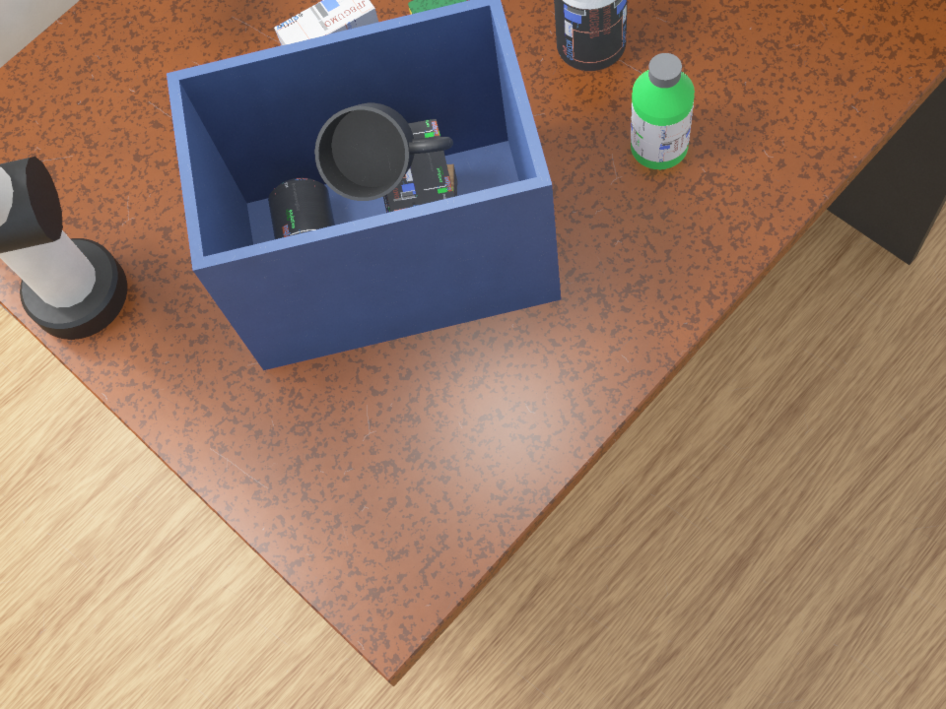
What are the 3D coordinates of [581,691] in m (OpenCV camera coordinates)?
(0.162, 0.503, 1.786)

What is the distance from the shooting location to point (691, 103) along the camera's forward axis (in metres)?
1.136

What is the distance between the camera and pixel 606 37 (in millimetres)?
1220

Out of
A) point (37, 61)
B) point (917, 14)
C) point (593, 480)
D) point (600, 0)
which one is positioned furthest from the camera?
point (593, 480)

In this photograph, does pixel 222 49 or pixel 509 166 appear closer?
pixel 509 166

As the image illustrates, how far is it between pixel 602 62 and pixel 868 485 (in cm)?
92.5

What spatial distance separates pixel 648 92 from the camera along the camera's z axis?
1125 mm

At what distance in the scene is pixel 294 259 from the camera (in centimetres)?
99.3

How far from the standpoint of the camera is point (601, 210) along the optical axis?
3.960 ft

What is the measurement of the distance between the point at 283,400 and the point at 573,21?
0.474 meters

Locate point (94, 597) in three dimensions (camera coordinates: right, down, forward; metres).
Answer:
(-0.606, 0.389, 1.919)

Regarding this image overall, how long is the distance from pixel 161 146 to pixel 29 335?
0.955 m

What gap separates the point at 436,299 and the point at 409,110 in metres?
0.193

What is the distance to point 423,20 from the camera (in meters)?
1.048

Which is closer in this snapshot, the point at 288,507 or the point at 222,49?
the point at 288,507

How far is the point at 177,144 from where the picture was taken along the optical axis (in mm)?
1024

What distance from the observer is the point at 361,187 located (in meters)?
1.093

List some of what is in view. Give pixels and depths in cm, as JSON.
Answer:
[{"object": "bottle", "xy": [661, 113], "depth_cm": 113.1}]
